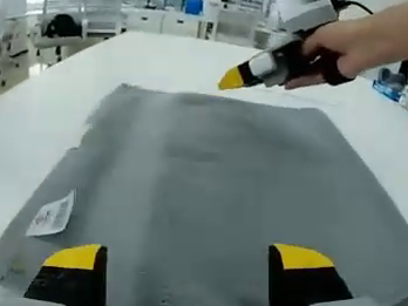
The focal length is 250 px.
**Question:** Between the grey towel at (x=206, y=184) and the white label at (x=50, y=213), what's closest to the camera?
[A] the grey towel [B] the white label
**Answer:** [B]

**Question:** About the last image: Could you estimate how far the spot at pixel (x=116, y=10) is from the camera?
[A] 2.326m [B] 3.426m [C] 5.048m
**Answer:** [A]

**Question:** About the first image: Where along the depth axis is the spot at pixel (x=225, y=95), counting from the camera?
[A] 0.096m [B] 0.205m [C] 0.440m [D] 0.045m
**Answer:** [C]

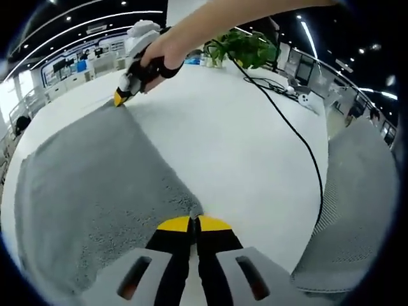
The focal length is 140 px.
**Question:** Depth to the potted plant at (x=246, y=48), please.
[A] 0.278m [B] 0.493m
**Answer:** [B]

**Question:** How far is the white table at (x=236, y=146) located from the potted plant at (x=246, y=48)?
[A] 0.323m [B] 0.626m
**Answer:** [B]

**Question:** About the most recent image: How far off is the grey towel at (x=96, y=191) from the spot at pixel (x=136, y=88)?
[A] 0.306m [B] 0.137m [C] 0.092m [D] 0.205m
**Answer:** [D]

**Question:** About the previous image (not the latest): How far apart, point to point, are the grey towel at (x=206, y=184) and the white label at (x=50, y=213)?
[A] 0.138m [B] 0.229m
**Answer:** [A]

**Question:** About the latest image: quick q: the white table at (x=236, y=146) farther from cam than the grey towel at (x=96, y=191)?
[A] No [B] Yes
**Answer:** [B]

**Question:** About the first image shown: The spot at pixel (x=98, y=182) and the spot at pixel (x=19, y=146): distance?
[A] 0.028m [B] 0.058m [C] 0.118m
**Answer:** [C]

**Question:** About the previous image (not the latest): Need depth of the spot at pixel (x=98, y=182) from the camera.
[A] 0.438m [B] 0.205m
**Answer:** [B]

